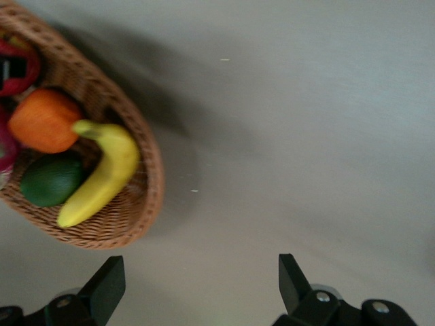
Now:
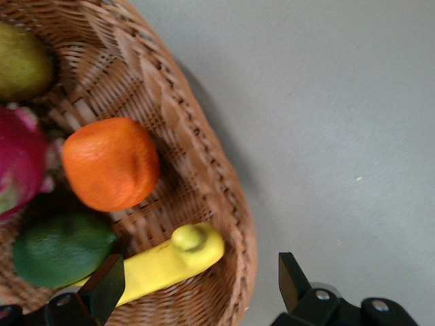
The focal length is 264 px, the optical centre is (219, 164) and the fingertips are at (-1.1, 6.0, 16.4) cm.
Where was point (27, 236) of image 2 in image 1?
[26, 175]
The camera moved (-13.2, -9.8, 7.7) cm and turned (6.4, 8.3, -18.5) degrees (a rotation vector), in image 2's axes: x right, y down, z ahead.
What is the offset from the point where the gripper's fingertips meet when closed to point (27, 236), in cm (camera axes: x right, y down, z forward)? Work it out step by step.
In image 1: (26, 175)
Lens distortion: small
Corrected for the turn = (26, 175) rotated by (-6.4, -8.3, 18.5) degrees = (-36, 131)
Disparity in y = 131 - 236 = -105 px
Pixels from centre = 131 - 164 = -33 px
Depth = (focal length * move down - pixels from centre * move ahead) / disparity = (264 * (-9.8) - (-33) * 7.7) / (-105) = (-2587.2 - (-254.1)) / (-105) = -2333.1 / (-105) = 22.2 cm
Right of the camera ~ -16.3 cm
Down from the camera ~ 6.2 cm
Offset = (right, down, depth) - fingertips = (-16.3, 6.2, 22.2) - (-1.1, 6.0, 16.4) = (-15.2, 0.2, 5.8) cm
Between the fingers? no
